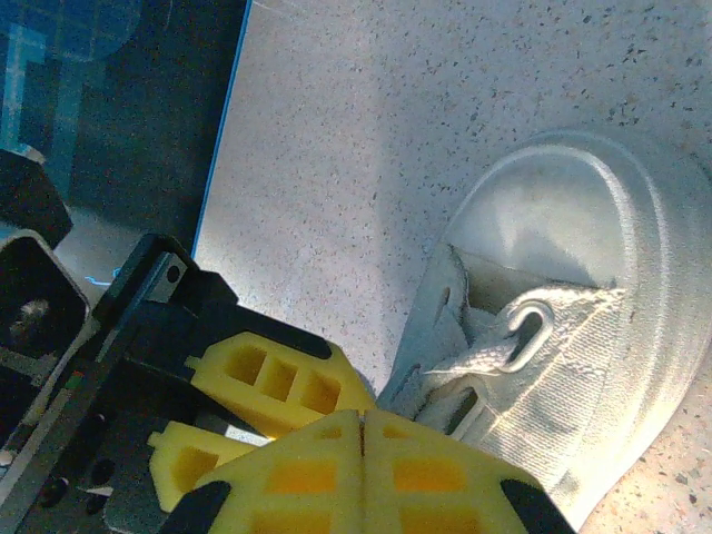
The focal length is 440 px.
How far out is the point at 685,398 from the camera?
0.14m

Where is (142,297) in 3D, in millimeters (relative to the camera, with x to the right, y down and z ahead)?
(-69, 8, 140)

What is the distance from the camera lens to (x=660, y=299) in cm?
11.6

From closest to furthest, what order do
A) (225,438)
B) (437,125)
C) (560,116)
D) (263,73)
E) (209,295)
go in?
(225,438) → (209,295) → (560,116) → (437,125) → (263,73)

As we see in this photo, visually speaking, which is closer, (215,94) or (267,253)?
(267,253)

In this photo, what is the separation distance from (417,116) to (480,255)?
0.472 ft

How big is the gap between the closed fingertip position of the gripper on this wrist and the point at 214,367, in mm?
53

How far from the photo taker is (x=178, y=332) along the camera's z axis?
12.8cm

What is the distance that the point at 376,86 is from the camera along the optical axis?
11.98 inches

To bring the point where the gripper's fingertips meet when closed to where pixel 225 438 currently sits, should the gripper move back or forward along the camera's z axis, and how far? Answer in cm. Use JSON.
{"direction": "forward", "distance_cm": 2.2}

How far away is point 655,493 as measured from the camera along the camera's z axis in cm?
14.2

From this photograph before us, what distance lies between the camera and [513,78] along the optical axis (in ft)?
0.69

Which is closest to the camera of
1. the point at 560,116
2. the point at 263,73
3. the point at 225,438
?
the point at 225,438

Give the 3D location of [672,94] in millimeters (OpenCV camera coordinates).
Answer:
(111, -63, 152)

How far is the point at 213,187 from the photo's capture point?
23.94 inches

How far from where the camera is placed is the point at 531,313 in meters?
0.13

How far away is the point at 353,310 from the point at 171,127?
48.9 cm

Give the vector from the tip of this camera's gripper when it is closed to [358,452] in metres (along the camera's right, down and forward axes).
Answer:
(-0.001, -0.005, -0.022)

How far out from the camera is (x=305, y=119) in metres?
0.39

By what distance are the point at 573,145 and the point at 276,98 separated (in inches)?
15.19

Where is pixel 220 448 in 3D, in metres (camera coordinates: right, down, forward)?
(-0.036, 0.046, 0.113)

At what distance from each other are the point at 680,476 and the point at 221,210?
527 mm

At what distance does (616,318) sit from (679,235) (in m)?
0.03

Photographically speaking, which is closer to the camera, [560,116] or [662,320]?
[662,320]

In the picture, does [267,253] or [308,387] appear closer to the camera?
[308,387]

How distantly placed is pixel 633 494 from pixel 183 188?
2.188 ft

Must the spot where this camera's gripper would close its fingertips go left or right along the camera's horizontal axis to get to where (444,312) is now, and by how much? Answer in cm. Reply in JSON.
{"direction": "right", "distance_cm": 3.0}
